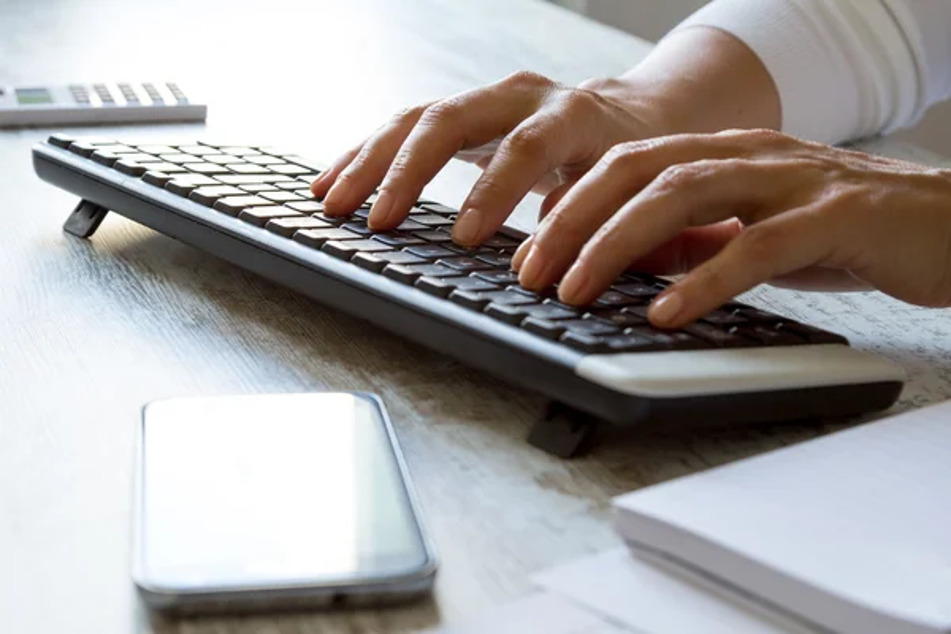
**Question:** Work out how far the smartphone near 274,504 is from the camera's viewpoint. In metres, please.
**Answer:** 0.52 metres.

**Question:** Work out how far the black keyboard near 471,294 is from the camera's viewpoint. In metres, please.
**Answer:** 0.61 metres.

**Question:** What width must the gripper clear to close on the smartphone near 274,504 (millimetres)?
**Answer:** 80 millimetres.

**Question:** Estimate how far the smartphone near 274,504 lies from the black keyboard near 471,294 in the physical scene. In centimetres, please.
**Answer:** 12 centimetres.

